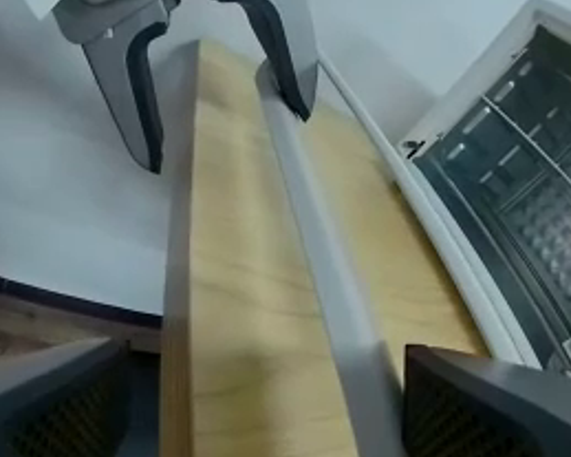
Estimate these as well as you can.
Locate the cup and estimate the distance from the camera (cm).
Not in view.

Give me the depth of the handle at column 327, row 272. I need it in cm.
11.0

